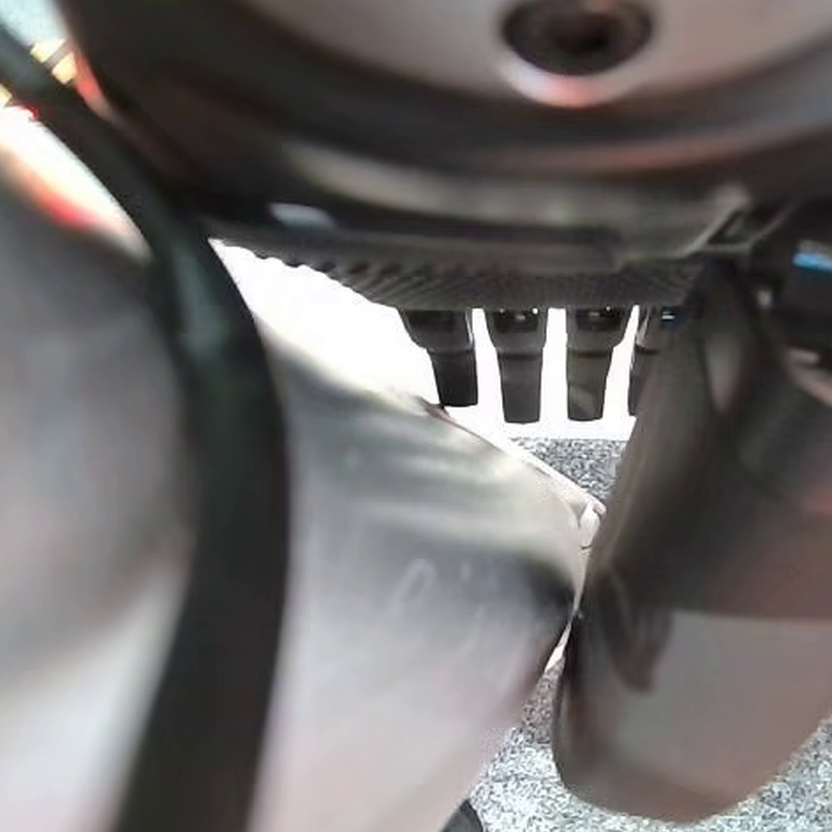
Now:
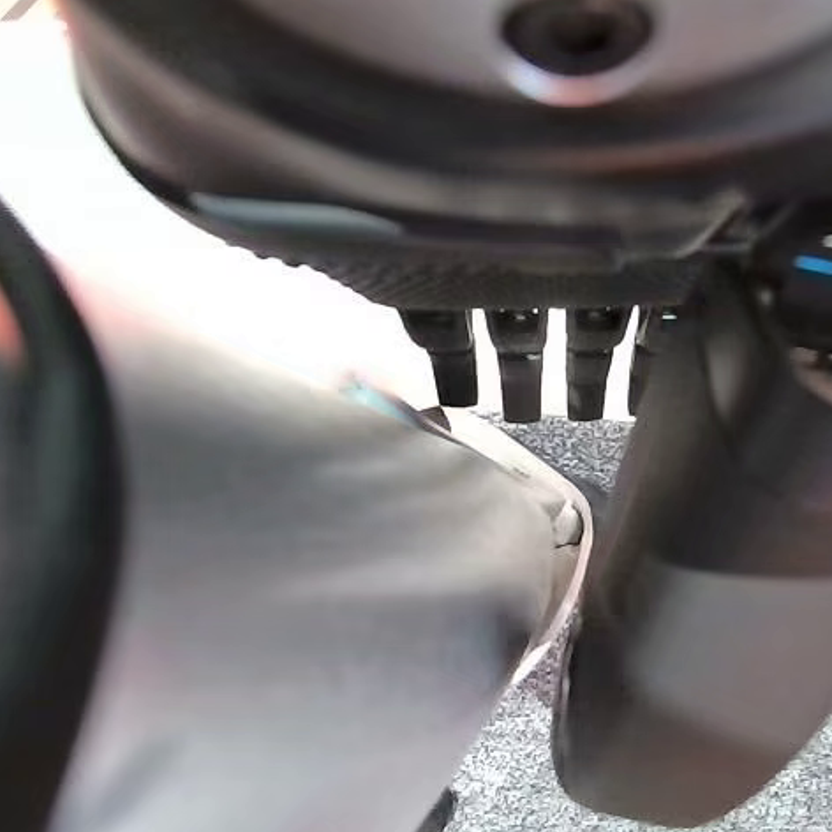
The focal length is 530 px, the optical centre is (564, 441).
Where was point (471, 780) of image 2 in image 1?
[502, 810]
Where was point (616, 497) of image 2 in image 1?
on the gripper
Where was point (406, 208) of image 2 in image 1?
on the gripper
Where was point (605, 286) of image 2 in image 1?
on the gripper
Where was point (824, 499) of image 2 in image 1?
on the gripper
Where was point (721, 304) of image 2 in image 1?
on the gripper
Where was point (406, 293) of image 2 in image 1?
on the gripper
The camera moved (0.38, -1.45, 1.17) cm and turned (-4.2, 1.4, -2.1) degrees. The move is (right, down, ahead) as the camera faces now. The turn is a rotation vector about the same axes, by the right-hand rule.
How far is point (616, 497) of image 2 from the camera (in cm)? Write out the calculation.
In image 1: it moves with the camera, so can't triangulate
Depth by eye ≈ 8.7 cm
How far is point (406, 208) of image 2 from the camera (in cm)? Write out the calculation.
In image 1: it moves with the camera, so can't triangulate
Depth by eye ≈ 5.6 cm
